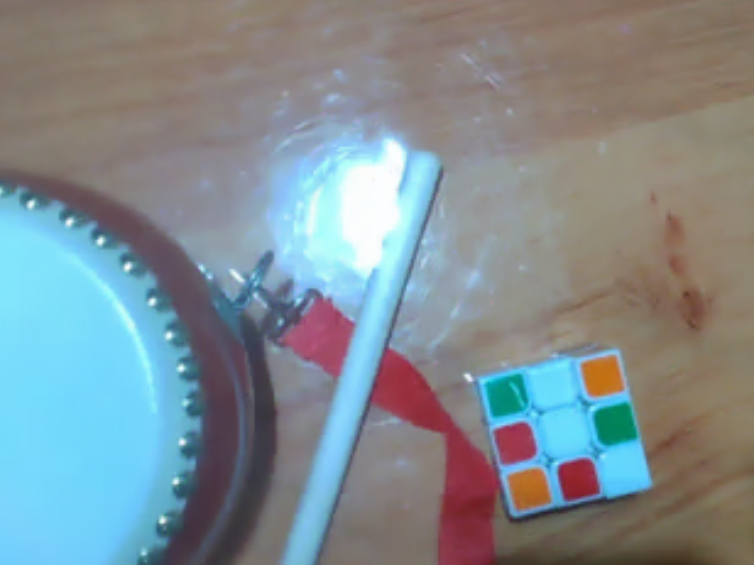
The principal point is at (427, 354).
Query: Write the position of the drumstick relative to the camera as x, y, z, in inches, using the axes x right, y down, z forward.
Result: (-0.1, -2.8, 18.5)
